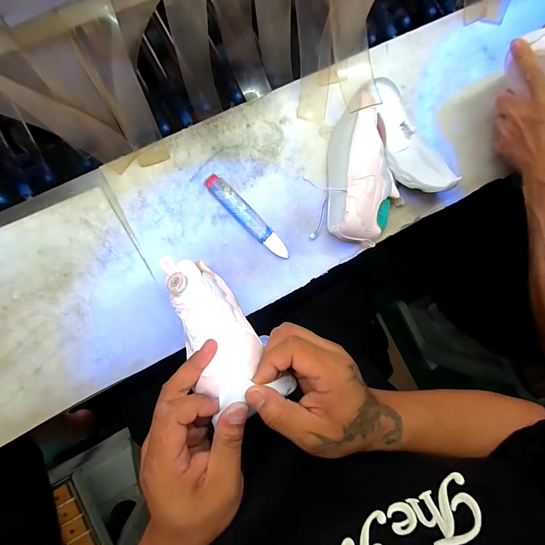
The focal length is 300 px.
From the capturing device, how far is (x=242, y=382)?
0.253 m

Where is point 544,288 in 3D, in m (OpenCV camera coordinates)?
(0.356, 0.021, 0.398)

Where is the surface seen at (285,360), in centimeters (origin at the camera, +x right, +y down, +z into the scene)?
(1.1, 7.1, 24.4)

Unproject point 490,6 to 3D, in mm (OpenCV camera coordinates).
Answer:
(383, -467, 534)

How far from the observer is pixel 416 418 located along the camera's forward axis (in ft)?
0.937

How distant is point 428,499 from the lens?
0.742 ft

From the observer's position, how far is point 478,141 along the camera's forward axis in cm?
49.8

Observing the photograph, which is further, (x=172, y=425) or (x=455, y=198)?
(x=455, y=198)

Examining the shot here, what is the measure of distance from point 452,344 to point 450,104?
2.672 ft

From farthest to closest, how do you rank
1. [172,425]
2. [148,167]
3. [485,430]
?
[148,167] > [485,430] > [172,425]

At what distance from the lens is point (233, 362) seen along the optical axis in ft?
0.875

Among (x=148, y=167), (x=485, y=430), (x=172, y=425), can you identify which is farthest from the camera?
(x=148, y=167)

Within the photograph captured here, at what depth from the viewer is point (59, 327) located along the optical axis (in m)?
0.422

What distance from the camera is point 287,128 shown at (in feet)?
1.589

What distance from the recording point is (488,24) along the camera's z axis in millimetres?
532

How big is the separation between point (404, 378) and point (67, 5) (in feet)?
4.161

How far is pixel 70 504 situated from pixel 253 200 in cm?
71.2

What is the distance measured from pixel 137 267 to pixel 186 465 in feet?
0.959

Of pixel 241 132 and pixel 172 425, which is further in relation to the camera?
pixel 241 132

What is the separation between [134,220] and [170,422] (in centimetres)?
32.0

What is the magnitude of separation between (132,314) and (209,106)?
1.220 feet

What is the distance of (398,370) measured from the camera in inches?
44.89

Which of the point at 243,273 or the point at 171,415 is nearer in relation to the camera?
the point at 171,415
